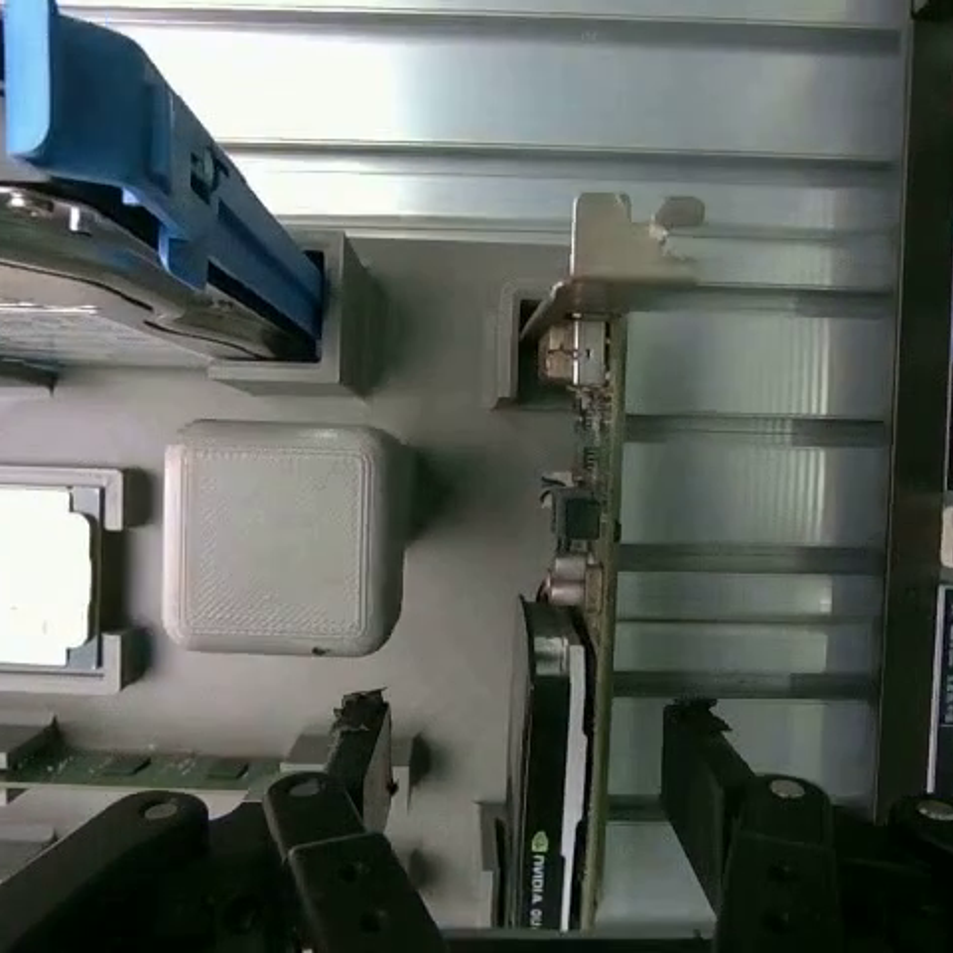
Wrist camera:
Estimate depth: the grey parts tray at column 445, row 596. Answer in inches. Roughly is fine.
around 9 inches
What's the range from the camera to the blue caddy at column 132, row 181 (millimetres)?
around 86 millimetres
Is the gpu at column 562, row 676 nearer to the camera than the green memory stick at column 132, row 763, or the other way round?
the gpu
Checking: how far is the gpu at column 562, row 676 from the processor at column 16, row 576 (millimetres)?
around 159 millimetres
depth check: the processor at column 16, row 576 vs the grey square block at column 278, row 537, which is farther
the processor
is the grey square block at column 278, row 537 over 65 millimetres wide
no
